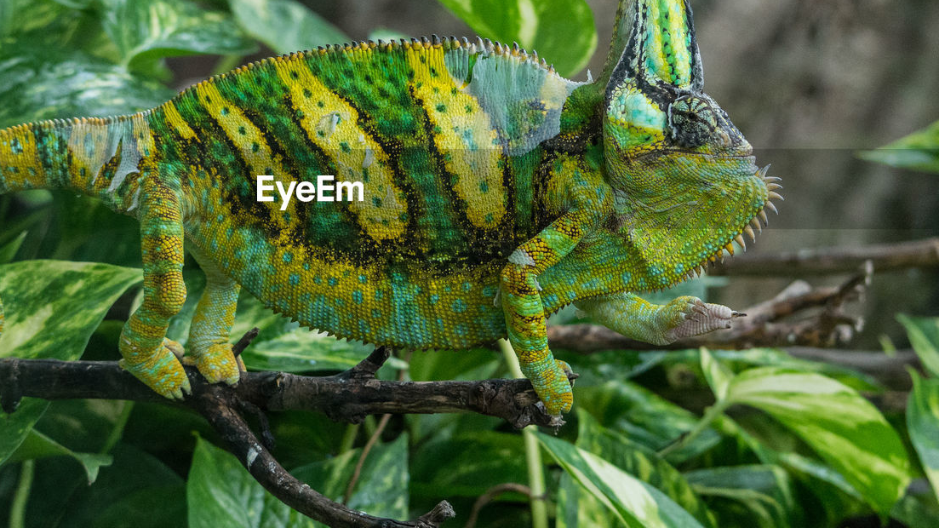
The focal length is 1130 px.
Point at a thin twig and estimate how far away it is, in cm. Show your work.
Location: (747, 325)
Opposite edges: (552, 345), (861, 290)
Span in pixels = sqrt((861 - 552)**2 + (345 - 290)**2) = 314 px
Physical span ~ 12.0 cm
Distance from the camera = focal length * physical span / span in pixels = 1130 * 12.0 / 314 = 43.2 cm
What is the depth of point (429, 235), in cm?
32.5
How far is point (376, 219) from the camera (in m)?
0.325
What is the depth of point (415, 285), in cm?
32.7
